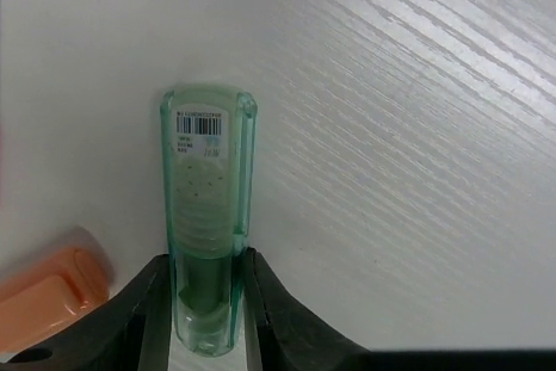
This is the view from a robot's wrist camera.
* **the green stick seen at (205, 177) est. width:** 25 millimeters.
* **the green stick seen at (205, 177) span:** 85 millimeters.
